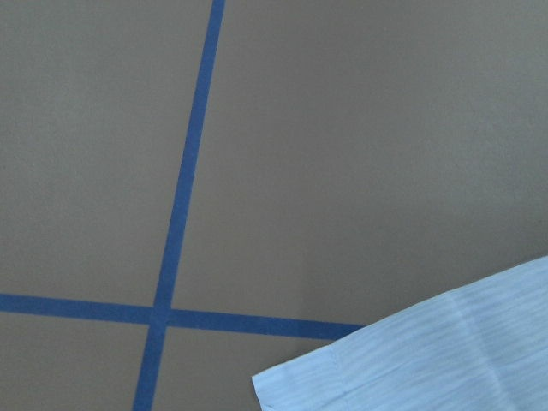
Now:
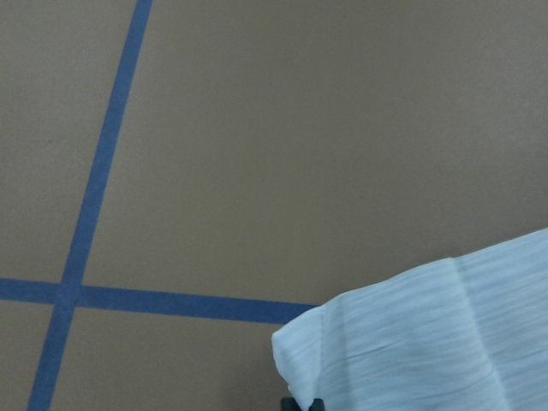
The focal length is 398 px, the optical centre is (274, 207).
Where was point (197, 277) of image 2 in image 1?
[264, 302]
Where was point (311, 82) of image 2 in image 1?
[346, 145]
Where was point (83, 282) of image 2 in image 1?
[172, 306]
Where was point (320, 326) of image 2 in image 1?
[364, 341]
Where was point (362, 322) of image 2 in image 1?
[396, 337]
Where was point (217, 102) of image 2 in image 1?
[272, 158]
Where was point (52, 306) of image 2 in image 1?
[147, 326]
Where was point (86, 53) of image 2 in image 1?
[160, 112]
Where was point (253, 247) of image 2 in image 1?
[308, 278]
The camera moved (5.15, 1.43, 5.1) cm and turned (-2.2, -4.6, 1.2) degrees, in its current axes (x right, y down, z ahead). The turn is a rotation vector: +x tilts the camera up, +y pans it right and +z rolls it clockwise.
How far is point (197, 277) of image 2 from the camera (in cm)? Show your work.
Same point in image 1: (264, 302)
Lens distortion: small
With the camera's turn undone = (264, 302) rotated by (2.2, 4.6, -1.2) degrees = (298, 286)
Shift in x = 298 - 197 = 101 px
Pixels from centre = 298 - 274 = 24 px
Depth = (focal length * move right - pixels from centre * move ahead) / shift = (398 * 5.15 - 24 * 5.1) / 101 = (2049.7 - 122.4) / 101 = 1927.3 / 101 = 19.1 cm
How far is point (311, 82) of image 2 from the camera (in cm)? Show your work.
Same point in image 1: (346, 145)
Lens distortion: small
With the camera's turn undone = (346, 145) rotated by (2.2, 4.6, -1.2) degrees = (379, 126)
Shift in x = 379 - 311 = 68 px
Pixels from centre = 379 - 274 = 105 px
Depth = (focal length * move right - pixels from centre * move ahead) / shift = (398 * 5.15 - 105 * 5.1) / 68 = (2049.7 - 535.5) / 68 = 1514.2 / 68 = 22.3 cm
